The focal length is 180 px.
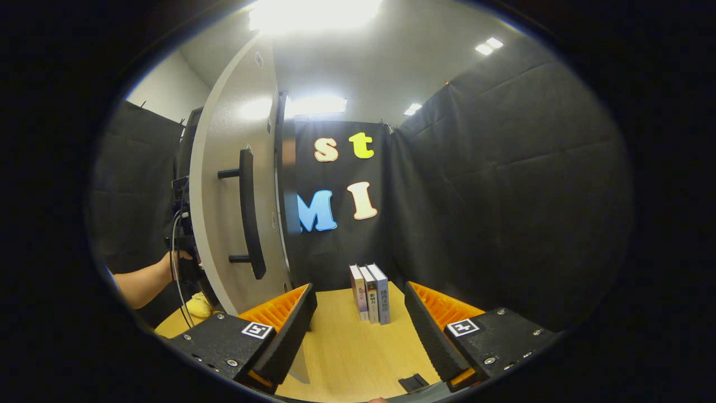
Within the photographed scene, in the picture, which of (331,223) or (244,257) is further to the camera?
(331,223)

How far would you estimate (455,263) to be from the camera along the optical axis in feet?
2.446

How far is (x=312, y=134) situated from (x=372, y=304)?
1.321 m

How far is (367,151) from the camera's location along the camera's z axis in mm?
1340

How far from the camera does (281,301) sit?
0.348 ft

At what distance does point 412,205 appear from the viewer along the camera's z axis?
110.3 cm

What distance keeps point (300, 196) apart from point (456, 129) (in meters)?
1.027

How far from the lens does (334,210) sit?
1174mm

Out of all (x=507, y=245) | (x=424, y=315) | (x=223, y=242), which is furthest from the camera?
(x=507, y=245)

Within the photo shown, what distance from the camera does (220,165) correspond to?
0.439 feet

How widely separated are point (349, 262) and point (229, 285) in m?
1.050

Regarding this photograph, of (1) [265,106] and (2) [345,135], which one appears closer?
(1) [265,106]

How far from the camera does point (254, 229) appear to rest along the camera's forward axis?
0.503 feet

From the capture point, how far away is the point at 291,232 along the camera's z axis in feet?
1.597

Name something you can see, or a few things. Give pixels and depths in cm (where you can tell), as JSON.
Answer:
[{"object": "cabinet door", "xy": [229, 184], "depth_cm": 15.9}, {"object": "wooden table", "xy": [347, 346]}, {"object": "forearm", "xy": [145, 280]}]

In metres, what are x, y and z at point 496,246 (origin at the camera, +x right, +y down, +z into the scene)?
(0.537, 0.181, 0.531)

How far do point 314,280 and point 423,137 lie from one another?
123.3 centimetres

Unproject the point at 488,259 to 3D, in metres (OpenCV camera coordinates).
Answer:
(0.530, 0.249, 0.562)
